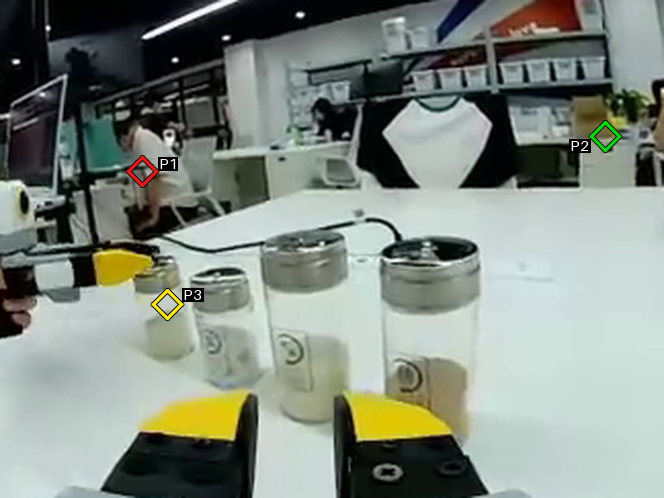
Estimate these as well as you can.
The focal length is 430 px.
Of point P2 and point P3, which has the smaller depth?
point P3

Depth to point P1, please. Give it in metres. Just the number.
2.2

